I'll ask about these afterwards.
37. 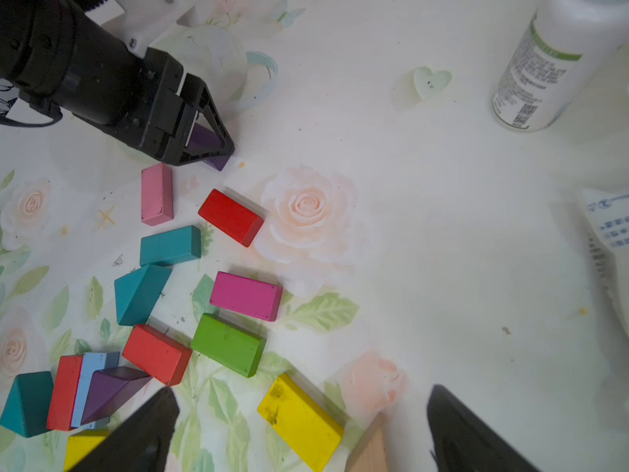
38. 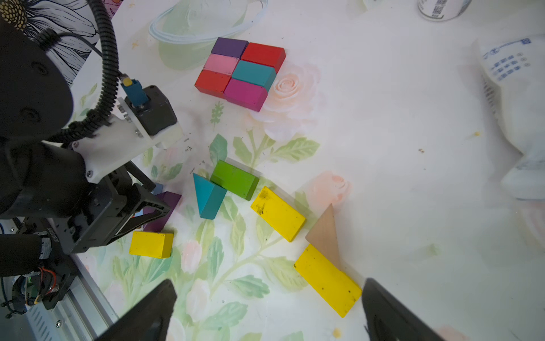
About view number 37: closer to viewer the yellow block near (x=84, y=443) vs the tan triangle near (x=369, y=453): tan triangle
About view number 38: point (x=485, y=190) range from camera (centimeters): 17.2
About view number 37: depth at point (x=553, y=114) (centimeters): 20.5
